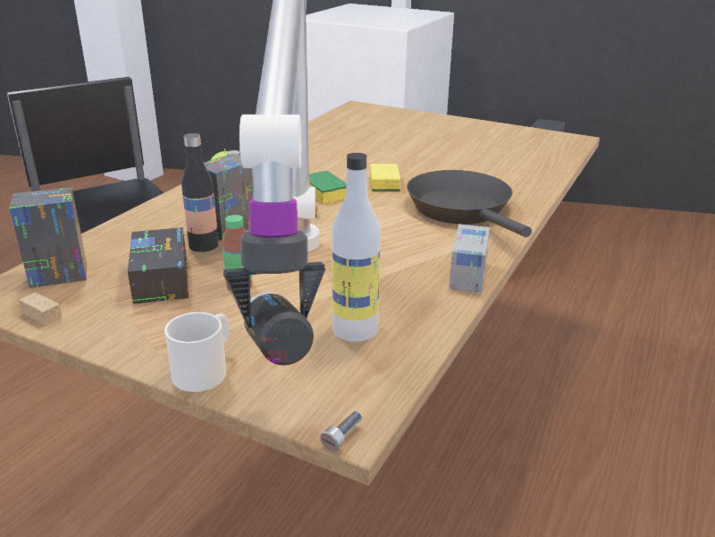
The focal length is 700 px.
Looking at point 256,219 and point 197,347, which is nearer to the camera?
point 256,219

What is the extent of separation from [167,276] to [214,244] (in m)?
0.209

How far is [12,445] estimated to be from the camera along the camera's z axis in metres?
2.080

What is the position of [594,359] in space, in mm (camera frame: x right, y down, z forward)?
(845, 323, 2488)

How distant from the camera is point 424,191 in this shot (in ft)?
5.469

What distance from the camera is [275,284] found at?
1292mm

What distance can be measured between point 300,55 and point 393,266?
427mm

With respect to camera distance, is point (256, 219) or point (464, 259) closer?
point (256, 219)

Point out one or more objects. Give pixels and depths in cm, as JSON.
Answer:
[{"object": "bottle", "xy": [198, 199], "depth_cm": 134.9}, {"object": "sponge", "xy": [327, 187], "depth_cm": 161.7}, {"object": "box", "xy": [469, 258], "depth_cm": 124.6}]

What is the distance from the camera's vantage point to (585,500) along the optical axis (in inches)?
75.29

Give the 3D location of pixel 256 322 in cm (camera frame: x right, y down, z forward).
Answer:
(-12.5, 6.7, 87.0)

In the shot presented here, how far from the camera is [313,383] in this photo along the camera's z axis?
1.035 meters

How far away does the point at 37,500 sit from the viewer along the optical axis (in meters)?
1.894

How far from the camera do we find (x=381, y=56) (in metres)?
2.857

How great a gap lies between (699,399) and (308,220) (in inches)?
63.25

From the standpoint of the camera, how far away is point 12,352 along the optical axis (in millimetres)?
2493

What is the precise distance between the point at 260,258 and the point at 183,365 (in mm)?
250

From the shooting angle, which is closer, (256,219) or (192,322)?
(256,219)
